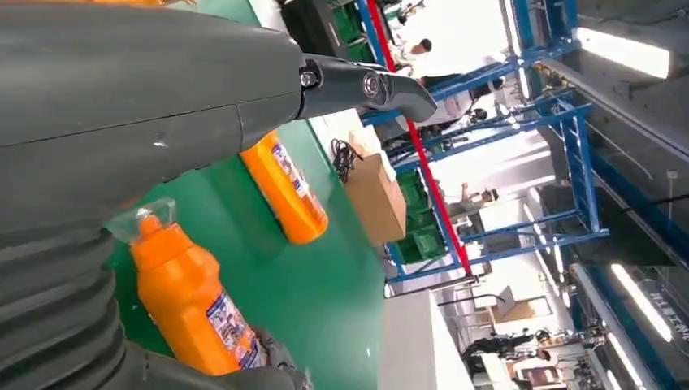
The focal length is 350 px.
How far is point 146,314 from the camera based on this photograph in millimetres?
352

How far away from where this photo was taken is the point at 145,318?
0.350 metres

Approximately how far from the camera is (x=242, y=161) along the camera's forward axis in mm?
585
